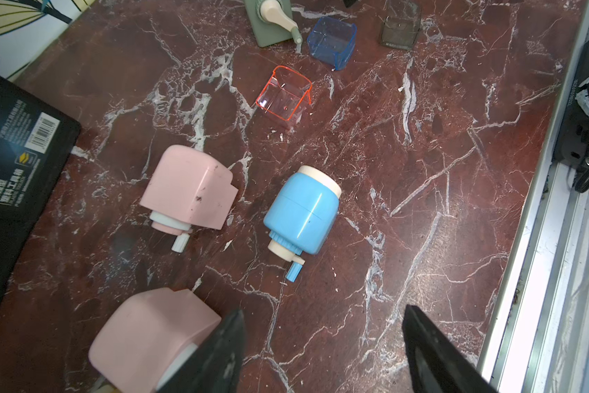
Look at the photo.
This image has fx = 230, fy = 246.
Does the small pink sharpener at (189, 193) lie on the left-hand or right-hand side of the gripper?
left
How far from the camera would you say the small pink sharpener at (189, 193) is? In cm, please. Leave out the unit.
21.6
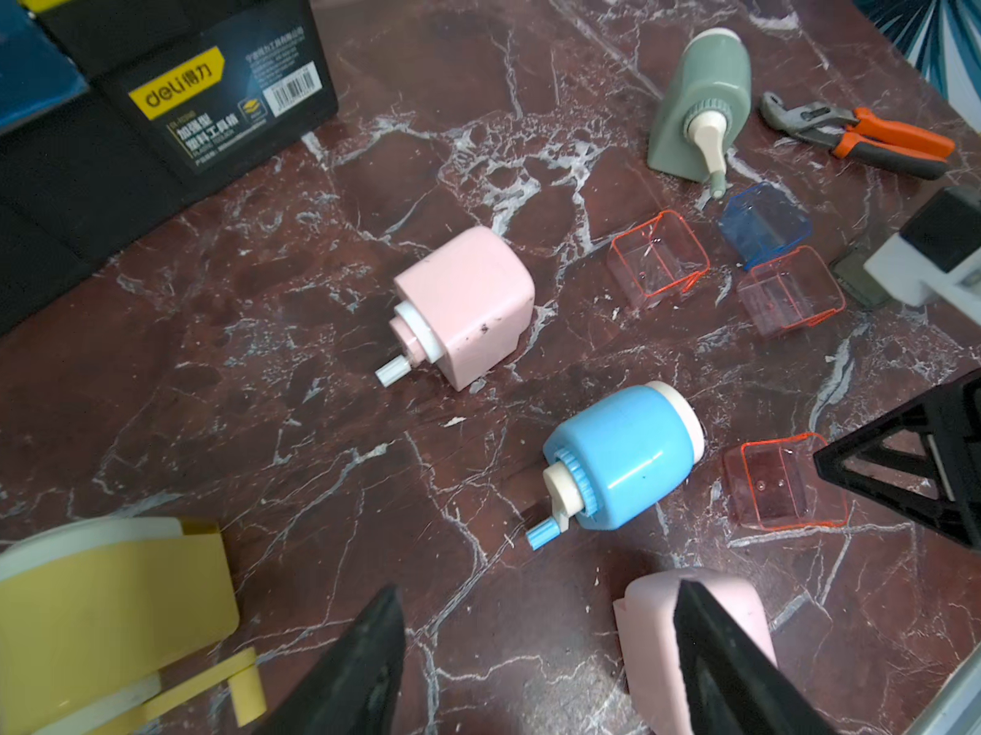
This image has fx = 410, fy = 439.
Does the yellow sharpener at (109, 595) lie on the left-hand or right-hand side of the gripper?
left
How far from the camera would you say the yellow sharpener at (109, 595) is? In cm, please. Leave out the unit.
16.0
